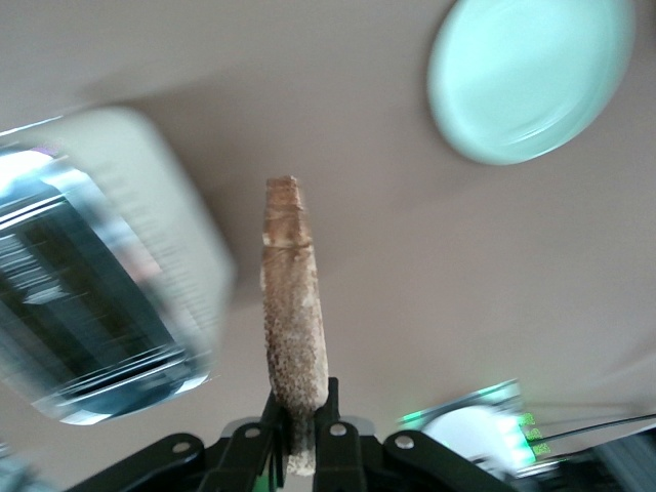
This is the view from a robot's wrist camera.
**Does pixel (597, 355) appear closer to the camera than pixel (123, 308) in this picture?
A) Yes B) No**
B

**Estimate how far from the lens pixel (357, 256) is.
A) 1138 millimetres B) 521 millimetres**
B

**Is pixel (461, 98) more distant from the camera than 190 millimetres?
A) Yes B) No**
A

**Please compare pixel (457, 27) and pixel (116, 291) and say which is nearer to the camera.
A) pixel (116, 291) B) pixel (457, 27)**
A

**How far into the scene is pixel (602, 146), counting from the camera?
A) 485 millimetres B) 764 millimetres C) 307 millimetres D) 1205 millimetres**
A

